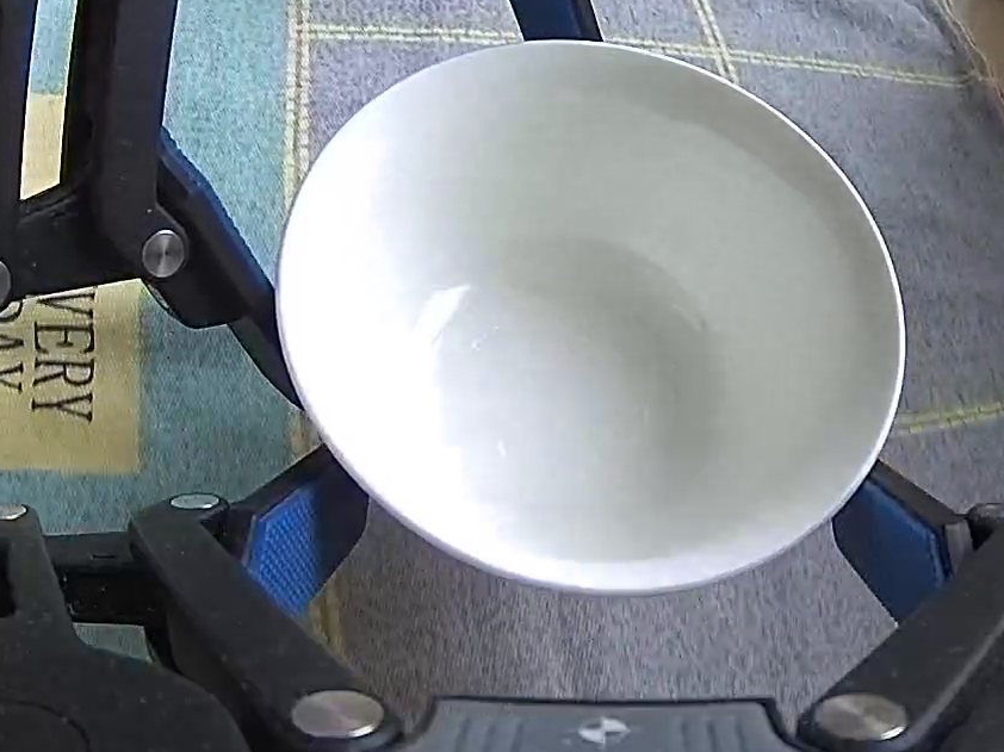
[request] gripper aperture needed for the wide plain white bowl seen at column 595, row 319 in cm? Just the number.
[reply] 10.0
